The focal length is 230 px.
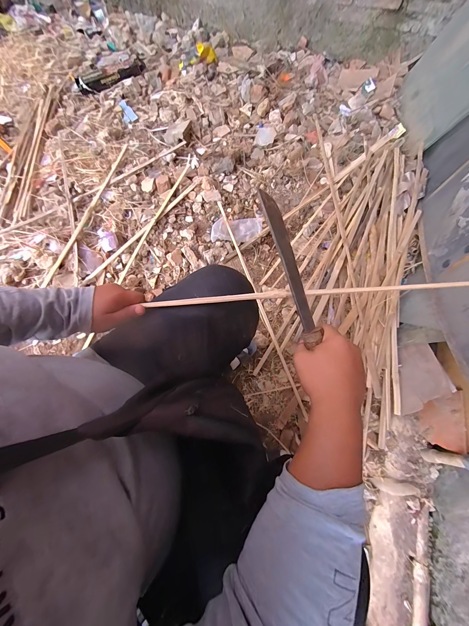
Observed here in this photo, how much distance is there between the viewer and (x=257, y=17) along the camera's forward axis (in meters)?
1.355

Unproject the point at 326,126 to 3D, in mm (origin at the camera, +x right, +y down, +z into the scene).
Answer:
(482, -973, 1214)

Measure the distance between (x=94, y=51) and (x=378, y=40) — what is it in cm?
163.8

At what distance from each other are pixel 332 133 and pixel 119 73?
1.210 metres

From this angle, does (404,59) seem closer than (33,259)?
No

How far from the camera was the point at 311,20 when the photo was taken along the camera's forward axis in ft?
4.199

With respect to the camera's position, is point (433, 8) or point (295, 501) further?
point (433, 8)

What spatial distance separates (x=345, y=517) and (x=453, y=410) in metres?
0.616

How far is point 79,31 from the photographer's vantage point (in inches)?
59.26

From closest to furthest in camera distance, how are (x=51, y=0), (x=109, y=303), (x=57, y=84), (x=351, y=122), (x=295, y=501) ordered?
(x=295, y=501), (x=109, y=303), (x=351, y=122), (x=57, y=84), (x=51, y=0)

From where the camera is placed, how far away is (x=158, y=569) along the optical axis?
0.866 feet

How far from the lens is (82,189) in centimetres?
102.4

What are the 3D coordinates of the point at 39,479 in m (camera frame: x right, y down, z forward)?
(-0.150, 0.128, 0.179)

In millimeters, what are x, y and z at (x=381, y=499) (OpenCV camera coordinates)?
(395, 503, 627)

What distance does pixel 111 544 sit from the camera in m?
0.196

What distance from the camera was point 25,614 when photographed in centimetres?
14.0

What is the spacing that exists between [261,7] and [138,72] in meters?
0.787

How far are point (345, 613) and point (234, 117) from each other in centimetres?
160.1

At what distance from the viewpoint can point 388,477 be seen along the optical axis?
25.16 inches

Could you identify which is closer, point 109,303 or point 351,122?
point 109,303

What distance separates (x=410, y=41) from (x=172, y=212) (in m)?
1.569

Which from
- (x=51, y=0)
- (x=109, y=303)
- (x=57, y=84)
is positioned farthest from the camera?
(x=51, y=0)

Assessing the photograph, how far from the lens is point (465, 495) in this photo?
1.770 feet
